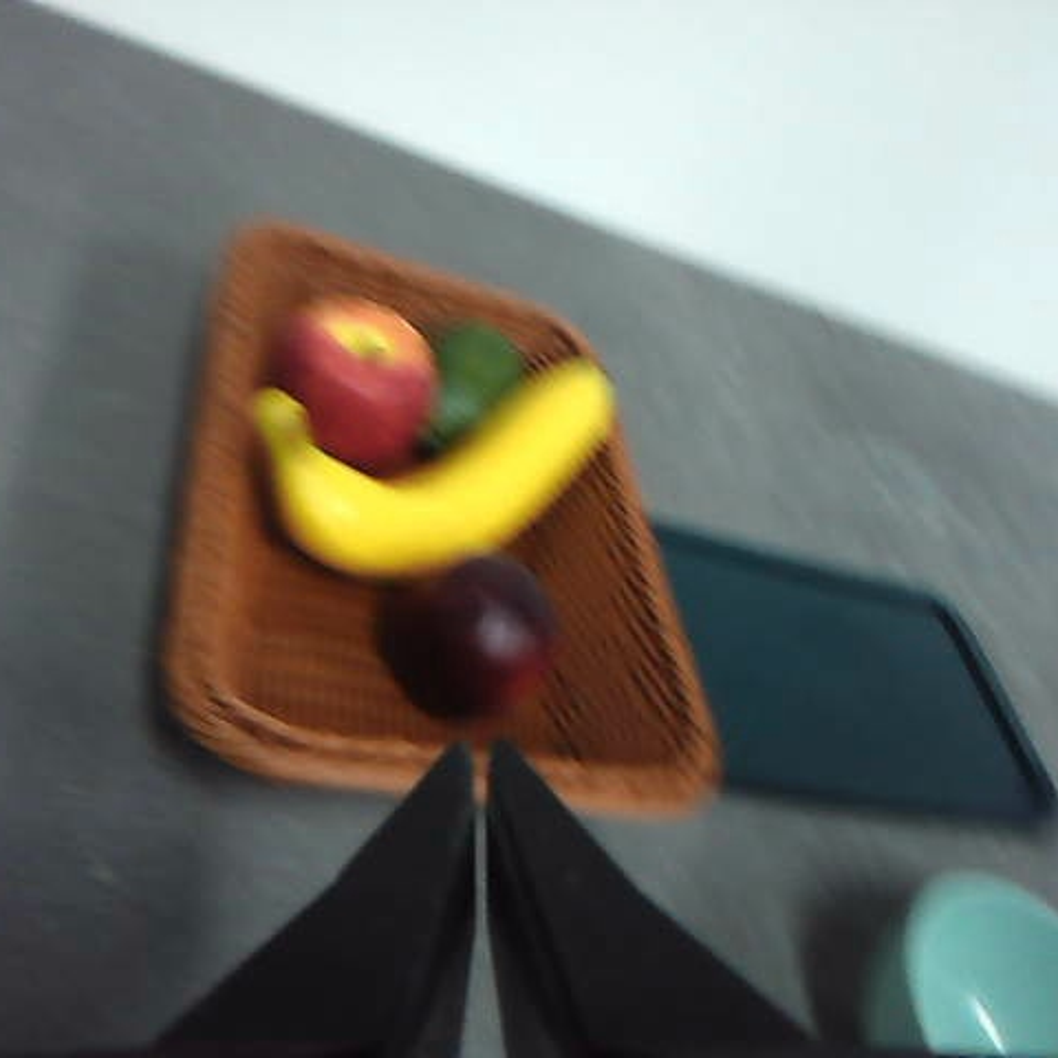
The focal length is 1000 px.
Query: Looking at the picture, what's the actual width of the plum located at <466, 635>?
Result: I'd put it at 6.8 centimetres.
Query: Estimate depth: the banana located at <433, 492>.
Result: It's roughly 40.5 centimetres from the lens.
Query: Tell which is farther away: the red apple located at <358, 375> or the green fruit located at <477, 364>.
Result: That's the green fruit.
